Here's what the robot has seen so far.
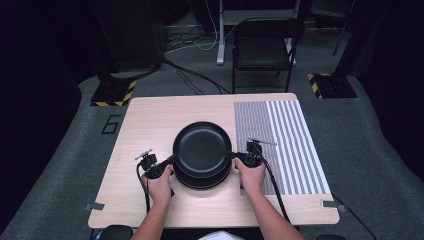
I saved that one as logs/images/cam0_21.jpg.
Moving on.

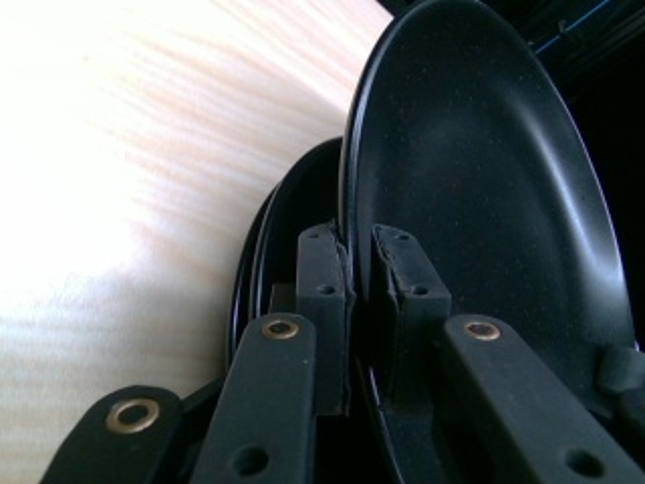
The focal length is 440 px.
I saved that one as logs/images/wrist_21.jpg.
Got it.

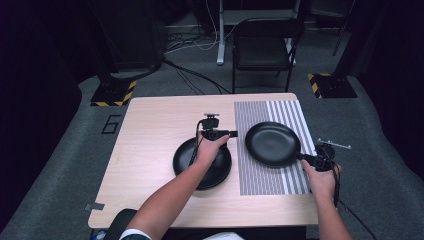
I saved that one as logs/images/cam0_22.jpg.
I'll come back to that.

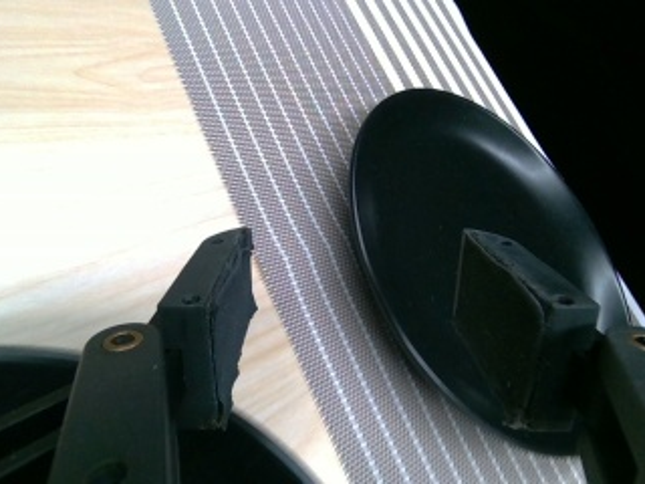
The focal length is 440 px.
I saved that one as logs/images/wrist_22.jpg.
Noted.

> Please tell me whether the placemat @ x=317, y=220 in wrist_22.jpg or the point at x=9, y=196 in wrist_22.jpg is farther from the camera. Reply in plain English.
Depth comparison of the placemat @ x=317, y=220 in wrist_22.jpg and the point at x=9, y=196 in wrist_22.jpg: the farther is the placemat @ x=317, y=220 in wrist_22.jpg.
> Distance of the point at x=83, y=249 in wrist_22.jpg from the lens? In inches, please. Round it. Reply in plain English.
The image puts the point at x=83, y=249 in wrist_22.jpg at a depth of 6in.
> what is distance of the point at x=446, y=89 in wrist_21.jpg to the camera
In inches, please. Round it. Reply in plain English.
The z-distance from the camera to the point at x=446, y=89 in wrist_21.jpg is 8in.
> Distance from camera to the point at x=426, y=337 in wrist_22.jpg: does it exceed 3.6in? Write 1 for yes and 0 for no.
1
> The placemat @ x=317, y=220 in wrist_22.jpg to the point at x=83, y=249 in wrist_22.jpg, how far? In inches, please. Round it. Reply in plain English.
The Euclidean distance from the placemat @ x=317, y=220 in wrist_22.jpg to the point at x=83, y=249 in wrist_22.jpg measures 4in.
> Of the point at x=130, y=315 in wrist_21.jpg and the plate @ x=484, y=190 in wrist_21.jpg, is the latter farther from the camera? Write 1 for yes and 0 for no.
1
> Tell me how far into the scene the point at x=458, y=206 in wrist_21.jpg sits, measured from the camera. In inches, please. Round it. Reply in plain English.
From where the picture was taken, the point at x=458, y=206 in wrist_21.jpg is about 7in away.
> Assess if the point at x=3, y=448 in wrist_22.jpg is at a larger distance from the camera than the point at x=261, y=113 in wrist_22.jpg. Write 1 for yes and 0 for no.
0
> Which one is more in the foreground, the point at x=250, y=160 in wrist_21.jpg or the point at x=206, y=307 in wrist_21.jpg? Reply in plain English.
Depth-wise, of the point at x=250, y=160 in wrist_21.jpg and the point at x=206, y=307 in wrist_21.jpg, the nearer is the point at x=206, y=307 in wrist_21.jpg.
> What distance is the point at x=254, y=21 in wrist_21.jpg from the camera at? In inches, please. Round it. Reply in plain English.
From where the picture was taken, the point at x=254, y=21 in wrist_21.jpg is about 10in away.
